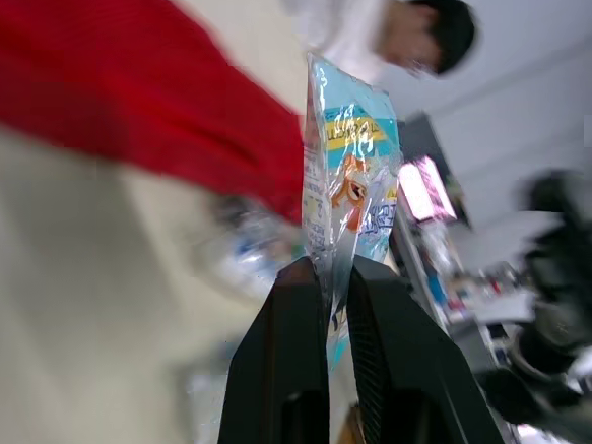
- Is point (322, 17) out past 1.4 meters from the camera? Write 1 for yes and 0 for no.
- 0
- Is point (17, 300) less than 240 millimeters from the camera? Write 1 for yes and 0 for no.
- 1
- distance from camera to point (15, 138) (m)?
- 0.158 meters.
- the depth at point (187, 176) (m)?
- 0.243 meters.
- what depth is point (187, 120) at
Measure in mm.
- 253 millimeters.
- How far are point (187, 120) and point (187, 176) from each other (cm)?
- 3.8 centimeters.
